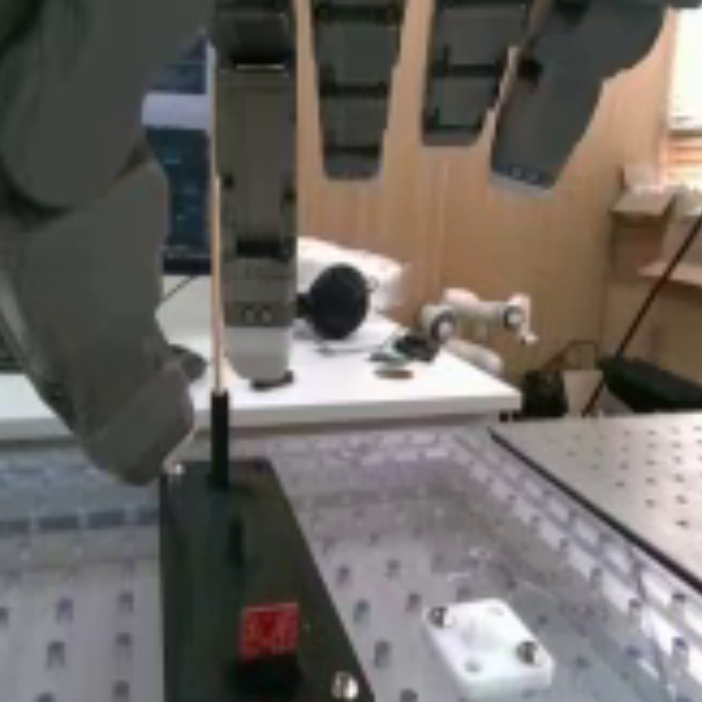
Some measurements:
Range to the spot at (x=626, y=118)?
About 3185 mm.
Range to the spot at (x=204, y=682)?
About 198 mm.
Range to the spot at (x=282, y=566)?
About 264 mm.
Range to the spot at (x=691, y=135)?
About 3088 mm.
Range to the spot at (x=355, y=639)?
About 237 mm.
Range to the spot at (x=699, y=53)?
About 3069 mm.
